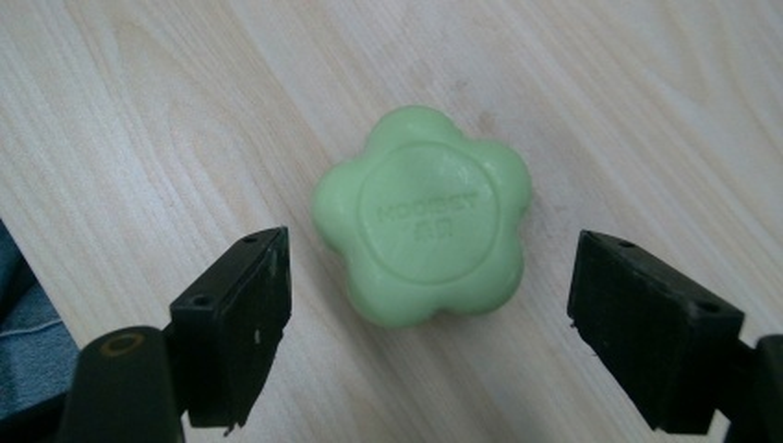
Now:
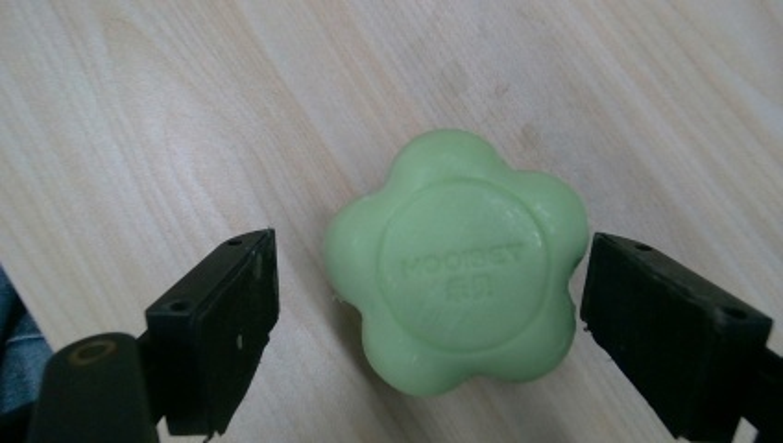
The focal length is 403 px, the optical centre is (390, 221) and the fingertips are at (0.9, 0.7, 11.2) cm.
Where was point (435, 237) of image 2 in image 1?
[405, 188]
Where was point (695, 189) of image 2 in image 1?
[625, 165]
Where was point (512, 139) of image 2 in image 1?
[471, 124]
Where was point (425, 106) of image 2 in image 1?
[397, 97]
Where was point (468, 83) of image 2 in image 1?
[433, 78]
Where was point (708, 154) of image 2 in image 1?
[633, 136]
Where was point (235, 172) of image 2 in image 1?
[232, 154]
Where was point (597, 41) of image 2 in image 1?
[539, 44]
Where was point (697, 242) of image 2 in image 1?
[629, 209]
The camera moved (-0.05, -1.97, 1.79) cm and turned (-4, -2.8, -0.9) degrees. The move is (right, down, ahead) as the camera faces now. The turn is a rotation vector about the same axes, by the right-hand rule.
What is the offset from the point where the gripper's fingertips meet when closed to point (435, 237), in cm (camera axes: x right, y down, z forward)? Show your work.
Same point in image 1: (405, 188)
Lens distortion: small
Without the rotation = (405, 188) rotated by (4, 2.8, 0.9) degrees = (426, 160)
Disparity in y = 160 − 237 = -77 px
Pixels from centre = 160 − 221 = -61 px
Depth = (focal length × move down − pixels from centre × move ahead) ÷ disparity = (403 × (-1.97) − (-61) × 1.79) ÷ (-77) = (-793.91 − (-109.19)) ÷ (-77) = -684.72 ÷ (-77) = 8.9 cm
Right of the camera = (x − centre x) × depth ÷ focal length = (435 − 390) × 8.9 ÷ 403 = 1.0 cm
Down from the camera = (y − centre y) × depth ÷ focal length = (237 − 221) × 8.9 ÷ 403 = 0.4 cm
Offset = (right, down, depth) − fingertips = (1.0, 0.4, 8.9) − (0.9, 0.7, 11.2) = (0.1, -0.3, -2.3) cm
Would the fingertips close on that exact spot? maybe
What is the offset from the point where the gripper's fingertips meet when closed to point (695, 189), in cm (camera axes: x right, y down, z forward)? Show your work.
Same point in image 1: (625, 165)
Lens distortion: small
Without the rotation = (625, 165) rotated by (4, 2.8, 0.9) degrees = (656, 138)
Disparity in y = 138 − 189 = -51 px
Pixels from centre = 138 − 221 = -83 px
Depth = (focal length × move down − pixels from centre × move ahead) ÷ disparity = (403 × (-1.97) − (-83) × 1.79) ÷ (-51) = (-793.91 − (-148.57)) ÷ (-51) = -645.34 ÷ (-51) = 12.7 cm
Right of the camera = (x − centre x) × depth ÷ focal length = (695 − 390) × 12.7 ÷ 403 = 9.6 cm
Down from the camera = (y − centre y) × depth ÷ focal length = (189 − 221) × 12.7 ÷ 403 = -1.0 cm
Offset = (right, down, depth) − fingertips = (9.6, -1.0, 12.7) − (0.9, 0.7, 11.2) = (8.7, -1.7, 1.5) cm
Would the fingertips close on that exact spot? no
